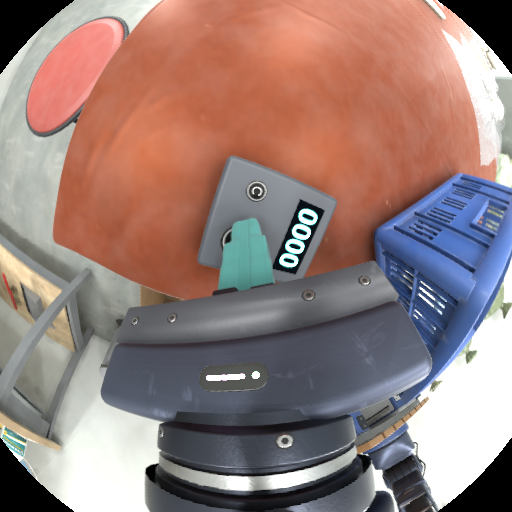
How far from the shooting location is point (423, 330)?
162 mm

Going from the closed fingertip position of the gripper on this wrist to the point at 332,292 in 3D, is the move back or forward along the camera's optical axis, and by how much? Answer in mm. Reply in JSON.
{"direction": "back", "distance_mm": 93}

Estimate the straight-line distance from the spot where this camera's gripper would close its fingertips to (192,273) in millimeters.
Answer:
86

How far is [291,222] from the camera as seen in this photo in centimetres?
16.3

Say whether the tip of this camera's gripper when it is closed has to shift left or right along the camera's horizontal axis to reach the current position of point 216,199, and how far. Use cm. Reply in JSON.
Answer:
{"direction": "left", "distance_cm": 2.5}

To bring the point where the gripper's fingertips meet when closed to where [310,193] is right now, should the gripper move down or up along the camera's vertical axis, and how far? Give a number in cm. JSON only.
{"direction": "up", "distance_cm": 3.4}

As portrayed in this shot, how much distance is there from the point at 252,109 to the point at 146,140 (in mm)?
102

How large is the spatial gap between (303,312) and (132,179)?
7.23 inches

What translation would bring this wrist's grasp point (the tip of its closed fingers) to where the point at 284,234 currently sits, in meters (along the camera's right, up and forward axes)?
(0.032, -0.001, 0.016)

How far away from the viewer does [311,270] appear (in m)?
0.222

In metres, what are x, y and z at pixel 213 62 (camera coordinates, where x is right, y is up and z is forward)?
(-0.040, 0.183, 0.108)

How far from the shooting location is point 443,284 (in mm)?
109

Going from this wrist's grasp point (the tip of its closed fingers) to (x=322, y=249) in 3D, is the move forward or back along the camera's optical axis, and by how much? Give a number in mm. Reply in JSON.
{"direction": "forward", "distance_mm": 62}

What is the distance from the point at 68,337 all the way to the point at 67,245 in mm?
1084

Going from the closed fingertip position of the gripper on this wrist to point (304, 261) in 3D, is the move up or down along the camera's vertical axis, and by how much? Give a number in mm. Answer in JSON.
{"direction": "down", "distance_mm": 26}

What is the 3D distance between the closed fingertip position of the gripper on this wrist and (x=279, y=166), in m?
0.073

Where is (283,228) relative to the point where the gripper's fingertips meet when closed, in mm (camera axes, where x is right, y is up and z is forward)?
(31, 4, 14)

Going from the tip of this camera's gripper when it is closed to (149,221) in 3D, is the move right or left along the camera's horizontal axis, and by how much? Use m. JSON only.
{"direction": "left", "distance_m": 0.098}

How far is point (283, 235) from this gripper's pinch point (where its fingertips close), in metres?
0.036

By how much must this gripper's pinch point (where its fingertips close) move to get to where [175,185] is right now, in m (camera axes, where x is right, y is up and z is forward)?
(-0.068, 0.045, 0.005)
